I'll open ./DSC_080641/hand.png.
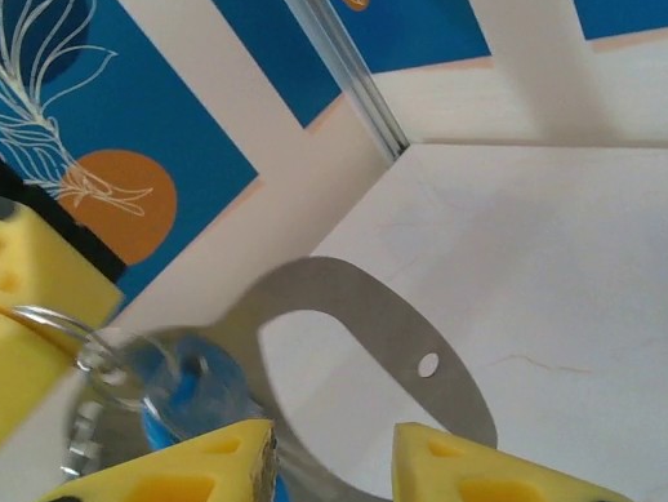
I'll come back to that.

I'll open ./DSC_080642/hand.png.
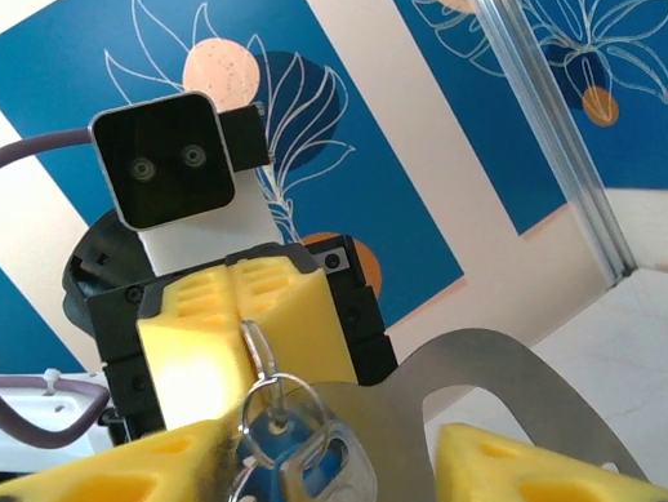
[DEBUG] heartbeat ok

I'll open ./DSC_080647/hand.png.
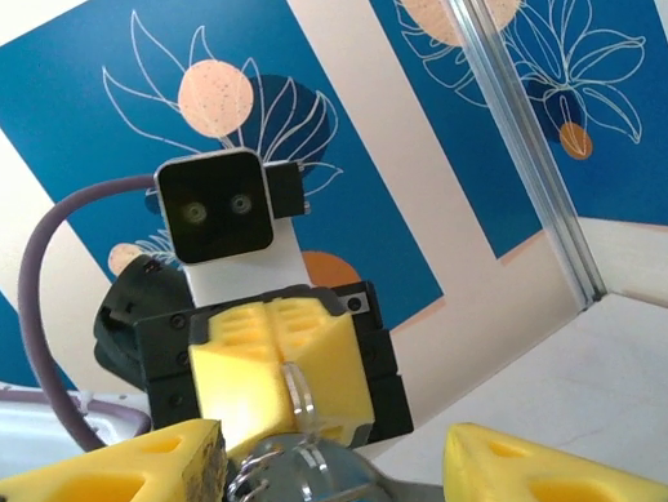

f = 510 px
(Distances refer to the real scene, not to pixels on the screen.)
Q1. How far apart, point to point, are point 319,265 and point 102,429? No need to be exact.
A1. 19 inches

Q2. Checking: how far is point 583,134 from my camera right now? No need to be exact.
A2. 28 inches

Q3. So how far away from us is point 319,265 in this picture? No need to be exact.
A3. 30 inches

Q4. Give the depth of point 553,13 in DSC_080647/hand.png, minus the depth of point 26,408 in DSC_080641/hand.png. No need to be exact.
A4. 21 inches

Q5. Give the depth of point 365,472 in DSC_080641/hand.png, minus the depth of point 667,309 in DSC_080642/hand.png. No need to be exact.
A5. -8 inches

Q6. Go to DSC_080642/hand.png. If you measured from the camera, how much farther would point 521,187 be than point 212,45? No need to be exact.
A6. 5 inches

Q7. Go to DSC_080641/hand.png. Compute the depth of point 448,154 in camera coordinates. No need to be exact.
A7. 31 inches

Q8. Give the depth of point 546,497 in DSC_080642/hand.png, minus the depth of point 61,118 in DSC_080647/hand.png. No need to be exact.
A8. -23 inches

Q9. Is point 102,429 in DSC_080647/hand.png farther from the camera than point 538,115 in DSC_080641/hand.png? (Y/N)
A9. N

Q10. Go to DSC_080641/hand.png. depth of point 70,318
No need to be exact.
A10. 4 inches

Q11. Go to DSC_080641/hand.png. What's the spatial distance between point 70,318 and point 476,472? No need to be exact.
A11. 3 inches

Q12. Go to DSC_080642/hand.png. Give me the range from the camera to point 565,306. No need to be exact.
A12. 33 inches

